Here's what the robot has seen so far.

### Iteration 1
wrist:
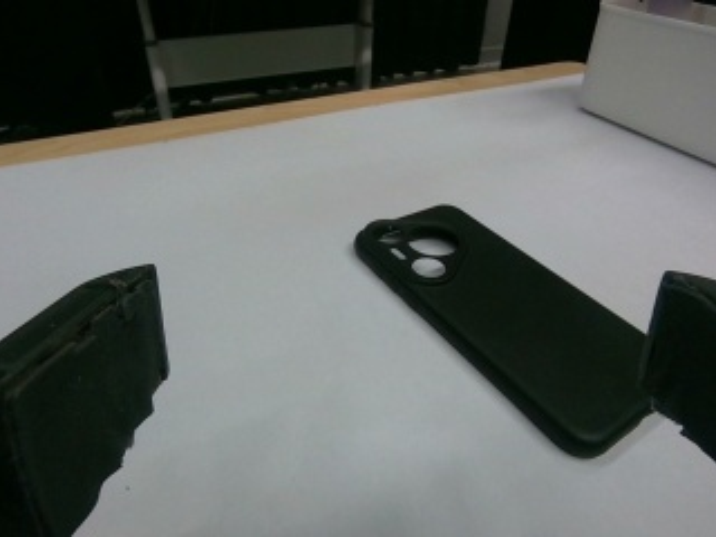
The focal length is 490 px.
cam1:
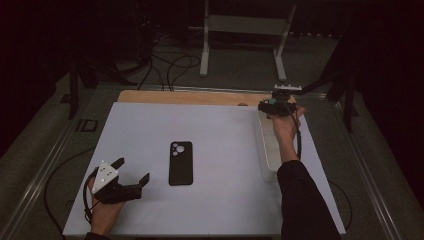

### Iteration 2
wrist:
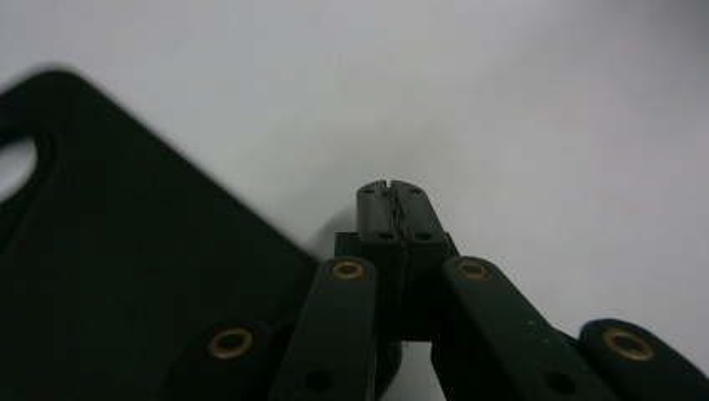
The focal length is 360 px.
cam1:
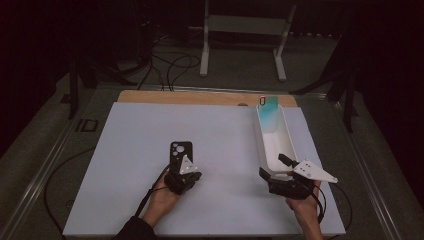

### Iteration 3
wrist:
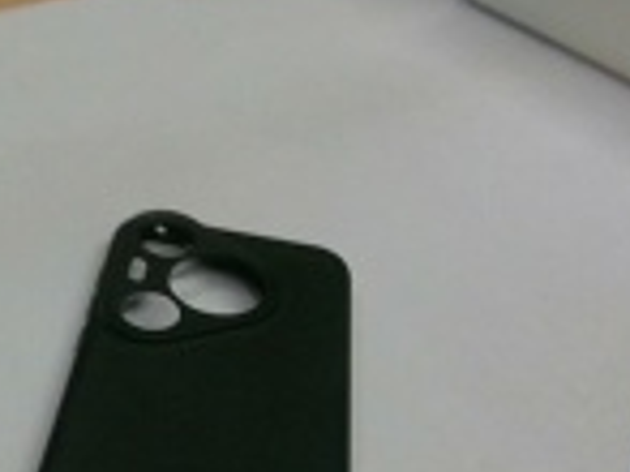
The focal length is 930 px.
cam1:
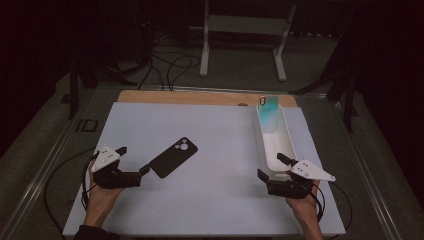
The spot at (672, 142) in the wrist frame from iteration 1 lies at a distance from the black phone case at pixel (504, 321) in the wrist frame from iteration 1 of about 0.299 metres.
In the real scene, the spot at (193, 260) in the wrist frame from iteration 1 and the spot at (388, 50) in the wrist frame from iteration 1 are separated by 2.387 metres, point to point.
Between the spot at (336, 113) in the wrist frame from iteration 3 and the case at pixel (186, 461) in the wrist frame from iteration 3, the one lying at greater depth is the spot at (336, 113) in the wrist frame from iteration 3.
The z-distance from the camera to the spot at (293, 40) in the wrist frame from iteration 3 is 0.457 metres.
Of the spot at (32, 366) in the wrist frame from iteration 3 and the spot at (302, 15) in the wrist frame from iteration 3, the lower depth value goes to the spot at (32, 366) in the wrist frame from iteration 3.
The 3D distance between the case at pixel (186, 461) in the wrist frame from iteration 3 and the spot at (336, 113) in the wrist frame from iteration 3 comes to 0.212 metres.
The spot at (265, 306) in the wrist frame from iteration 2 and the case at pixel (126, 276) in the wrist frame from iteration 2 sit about 0.041 metres from each other.
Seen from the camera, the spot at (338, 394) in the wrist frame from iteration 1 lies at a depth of 0.202 metres.
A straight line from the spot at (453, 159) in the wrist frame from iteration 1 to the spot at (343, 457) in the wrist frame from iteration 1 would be 0.269 metres long.
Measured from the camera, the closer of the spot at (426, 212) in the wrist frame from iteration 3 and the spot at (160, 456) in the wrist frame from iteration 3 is the spot at (160, 456) in the wrist frame from iteration 3.
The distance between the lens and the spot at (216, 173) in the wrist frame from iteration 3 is 0.354 metres.
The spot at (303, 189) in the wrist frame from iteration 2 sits 0.122 metres from the camera.
